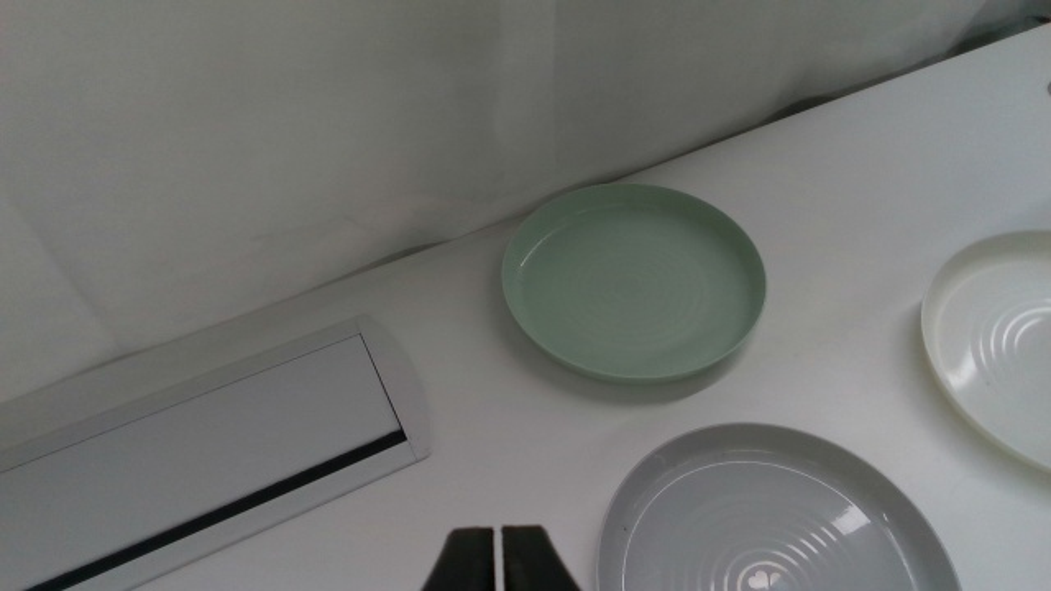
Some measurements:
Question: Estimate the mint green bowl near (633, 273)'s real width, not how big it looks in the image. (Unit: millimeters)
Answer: 185 millimeters

